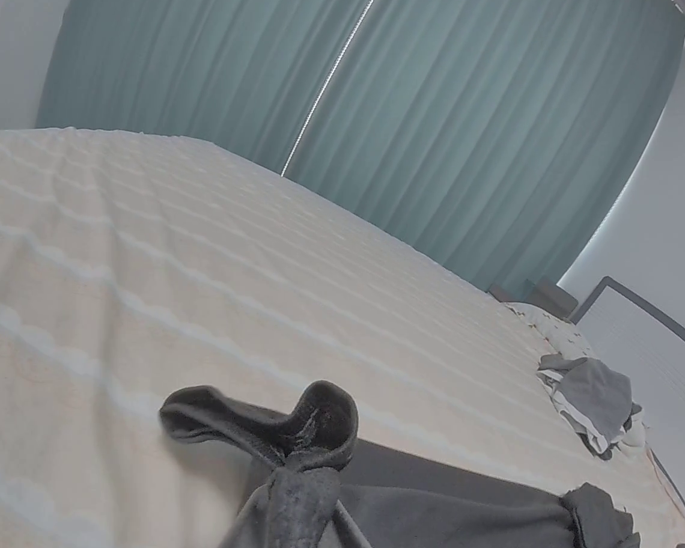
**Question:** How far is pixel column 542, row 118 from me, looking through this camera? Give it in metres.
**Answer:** 1.476 m

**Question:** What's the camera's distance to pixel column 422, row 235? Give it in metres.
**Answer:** 1.715 m

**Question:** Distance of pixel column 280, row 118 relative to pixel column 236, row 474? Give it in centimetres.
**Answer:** 164.1 cm

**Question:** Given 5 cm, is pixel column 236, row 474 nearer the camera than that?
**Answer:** no

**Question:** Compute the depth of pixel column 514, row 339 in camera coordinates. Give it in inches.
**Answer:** 35.2 in

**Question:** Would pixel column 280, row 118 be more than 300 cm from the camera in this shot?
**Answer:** no

